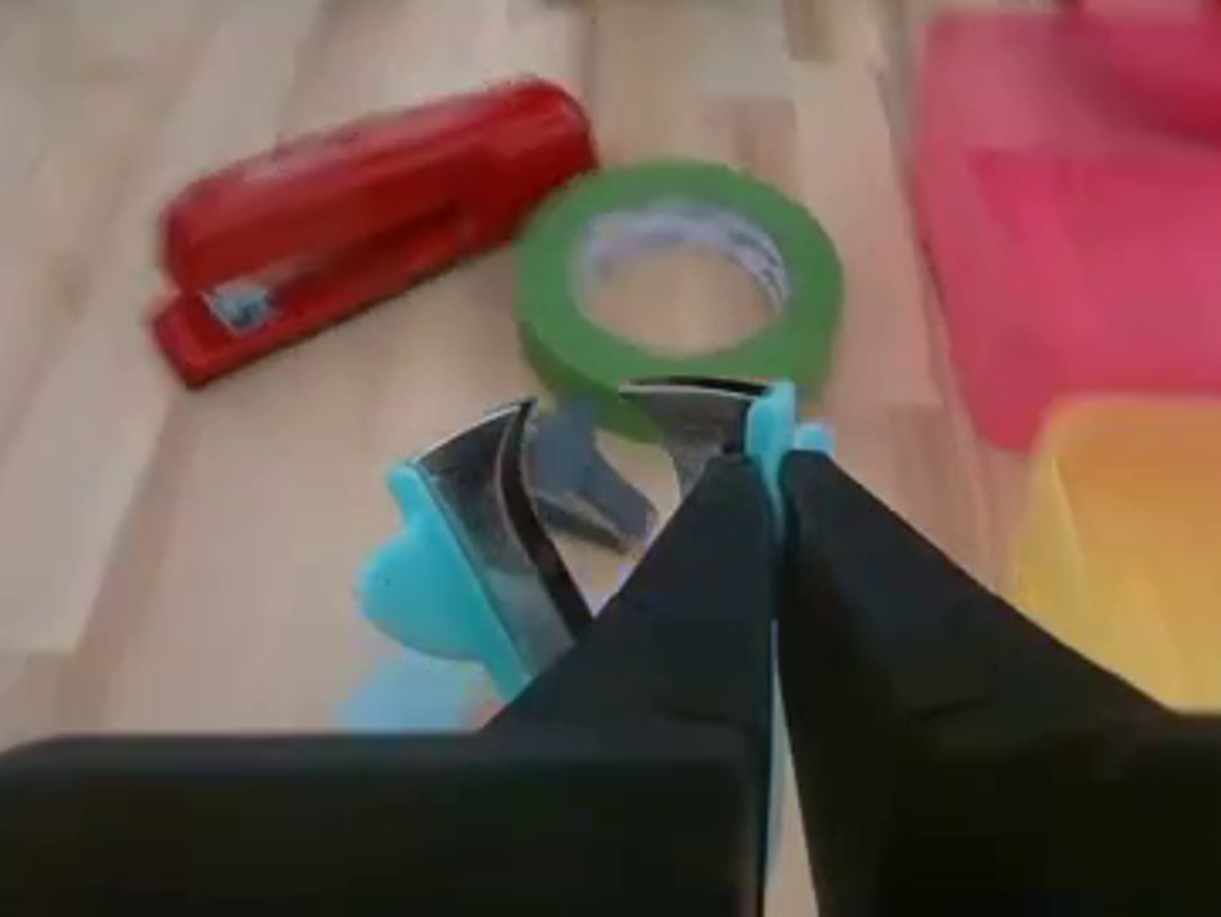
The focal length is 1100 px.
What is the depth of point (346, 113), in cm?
48.9
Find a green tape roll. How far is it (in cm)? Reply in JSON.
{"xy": [640, 208], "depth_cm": 42.8}
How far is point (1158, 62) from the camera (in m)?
0.488
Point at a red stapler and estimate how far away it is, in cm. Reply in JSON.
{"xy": [339, 218], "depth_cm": 38.4}
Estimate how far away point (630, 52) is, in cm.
53.0
